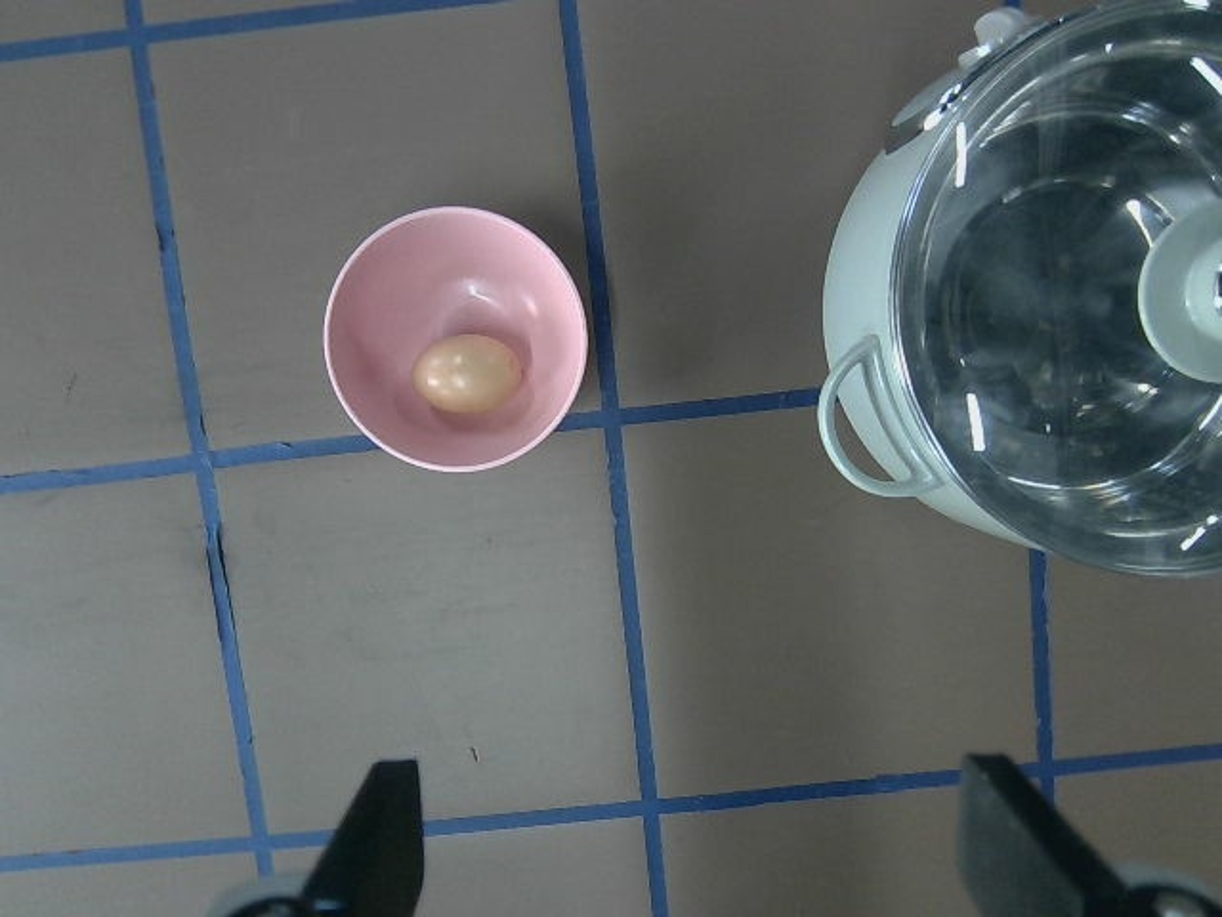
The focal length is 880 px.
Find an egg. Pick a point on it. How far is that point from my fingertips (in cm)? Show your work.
Where the fingertips would meet: at (684, 778), depth ~ 16.0 cm
Egg: at (468, 373), depth ~ 47.2 cm
Ahead = object depth - fingertip depth = 47.2 - 16.0 = 31.2 cm
Right of the fingertips ~ -9.2 cm
Down from the fingertips ~ -10.3 cm
Straight-line distance = sqrt(ahead**2 + right**2 + down**2) = sqrt(31.2**2 + (-9.2)**2 + (-10.3)**2) = 34.1 cm
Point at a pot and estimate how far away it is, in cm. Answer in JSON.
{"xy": [863, 325], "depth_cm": 40.1}
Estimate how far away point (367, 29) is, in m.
0.487
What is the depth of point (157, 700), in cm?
53.3
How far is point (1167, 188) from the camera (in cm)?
43.6
